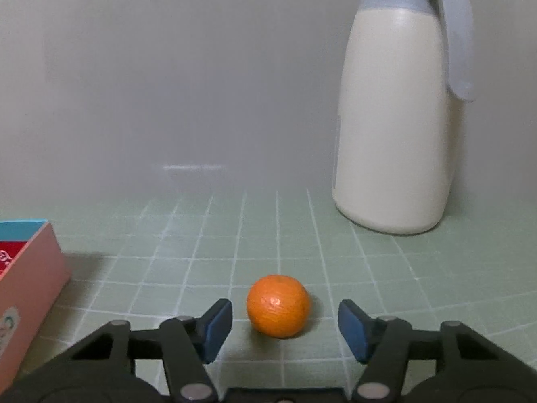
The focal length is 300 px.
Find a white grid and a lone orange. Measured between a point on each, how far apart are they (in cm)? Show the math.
White grid: at (475, 267), depth ≈ 23.1 cm
Lone orange: at (278, 311), depth ≈ 16.0 cm
Difference across the image ≈ 17.6 cm
Depth difference = 23.1 - 16.0 = 7.1 cm
Total distance = sqrt(difference across the image^2 + depth difference^2) = sqrt(17.6^2 + 7.1^2) = 19.0 cm
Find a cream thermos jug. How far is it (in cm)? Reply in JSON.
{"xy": [394, 129], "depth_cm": 23.0}
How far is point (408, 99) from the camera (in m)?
0.213
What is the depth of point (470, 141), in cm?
36.0
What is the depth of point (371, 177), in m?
0.261
